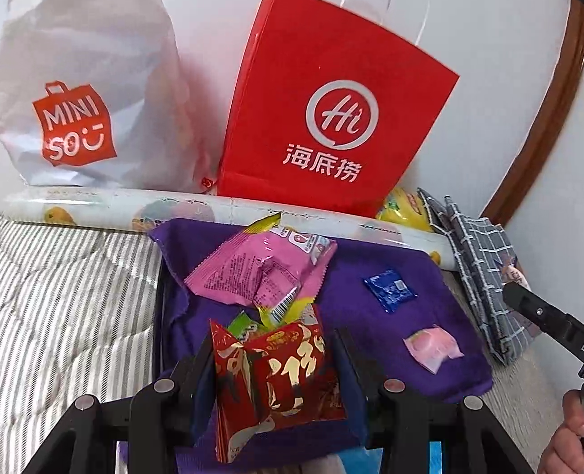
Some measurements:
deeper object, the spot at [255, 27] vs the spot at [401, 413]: The spot at [255, 27]
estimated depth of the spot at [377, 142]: 311mm
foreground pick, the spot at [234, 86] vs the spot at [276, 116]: The spot at [276, 116]
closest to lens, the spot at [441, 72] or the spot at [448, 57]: The spot at [441, 72]
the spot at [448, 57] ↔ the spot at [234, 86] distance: 372mm
